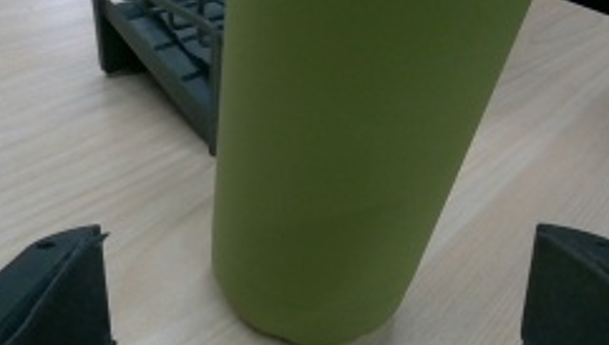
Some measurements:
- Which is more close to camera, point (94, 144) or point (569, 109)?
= point (94, 144)
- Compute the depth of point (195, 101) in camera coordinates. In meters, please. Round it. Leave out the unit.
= 0.25
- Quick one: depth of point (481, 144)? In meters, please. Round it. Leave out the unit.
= 0.30
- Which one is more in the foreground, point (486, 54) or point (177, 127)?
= point (486, 54)
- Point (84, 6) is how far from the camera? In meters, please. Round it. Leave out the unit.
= 0.37
